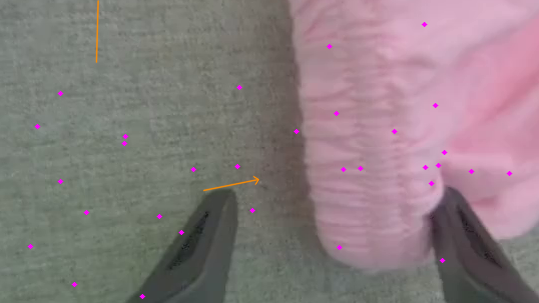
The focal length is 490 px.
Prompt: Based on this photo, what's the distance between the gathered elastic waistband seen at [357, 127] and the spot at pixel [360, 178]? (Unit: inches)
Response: 0.4 in

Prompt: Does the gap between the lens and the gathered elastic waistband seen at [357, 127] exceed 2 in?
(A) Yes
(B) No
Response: (A)

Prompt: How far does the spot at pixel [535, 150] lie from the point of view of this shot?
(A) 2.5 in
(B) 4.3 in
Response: (B)

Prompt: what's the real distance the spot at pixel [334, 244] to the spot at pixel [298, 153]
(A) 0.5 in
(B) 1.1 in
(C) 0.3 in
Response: (B)

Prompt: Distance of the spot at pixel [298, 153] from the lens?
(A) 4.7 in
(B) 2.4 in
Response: (A)

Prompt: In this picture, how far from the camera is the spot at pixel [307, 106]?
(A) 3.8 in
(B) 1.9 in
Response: (A)

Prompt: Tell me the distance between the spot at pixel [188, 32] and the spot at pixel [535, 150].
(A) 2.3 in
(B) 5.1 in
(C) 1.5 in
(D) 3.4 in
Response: (D)

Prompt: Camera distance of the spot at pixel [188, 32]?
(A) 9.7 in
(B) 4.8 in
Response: (B)

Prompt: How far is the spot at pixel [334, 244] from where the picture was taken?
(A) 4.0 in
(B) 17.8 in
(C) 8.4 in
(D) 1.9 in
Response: (A)

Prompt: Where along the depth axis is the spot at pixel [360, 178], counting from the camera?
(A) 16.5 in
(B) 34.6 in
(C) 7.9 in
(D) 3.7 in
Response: (D)

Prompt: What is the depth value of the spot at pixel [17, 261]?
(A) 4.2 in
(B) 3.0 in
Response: (A)

